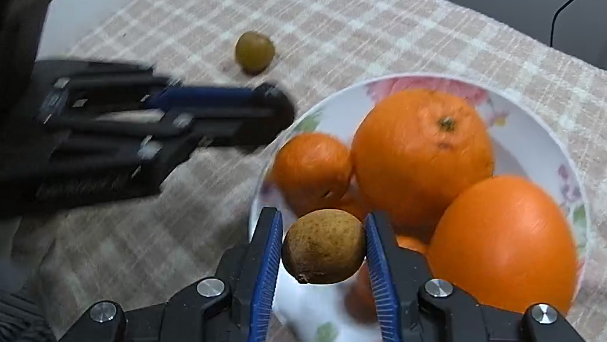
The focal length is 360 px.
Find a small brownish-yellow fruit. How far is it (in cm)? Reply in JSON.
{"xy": [324, 246], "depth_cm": 11.0}
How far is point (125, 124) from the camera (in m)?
0.124
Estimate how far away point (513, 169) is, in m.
0.186
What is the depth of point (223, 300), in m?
0.074
